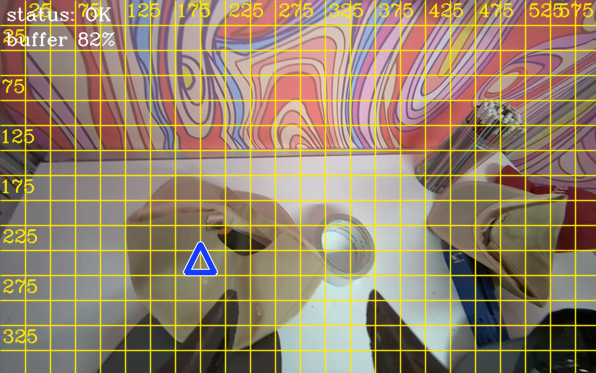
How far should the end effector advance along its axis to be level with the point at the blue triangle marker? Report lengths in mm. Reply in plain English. About 123 mm, forward only.
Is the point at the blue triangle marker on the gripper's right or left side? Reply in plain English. From what I can see, left.
